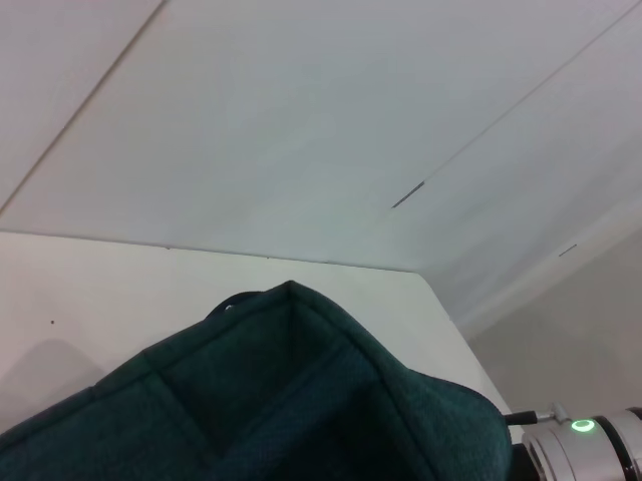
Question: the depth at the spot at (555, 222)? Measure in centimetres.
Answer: 102.2 centimetres

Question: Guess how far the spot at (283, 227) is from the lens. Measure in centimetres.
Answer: 57.0 centimetres

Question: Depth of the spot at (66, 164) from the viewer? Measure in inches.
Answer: 14.5 inches

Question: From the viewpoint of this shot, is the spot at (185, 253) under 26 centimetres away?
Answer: no

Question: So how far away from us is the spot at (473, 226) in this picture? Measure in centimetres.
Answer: 84.3 centimetres

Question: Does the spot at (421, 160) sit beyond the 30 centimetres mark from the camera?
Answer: yes

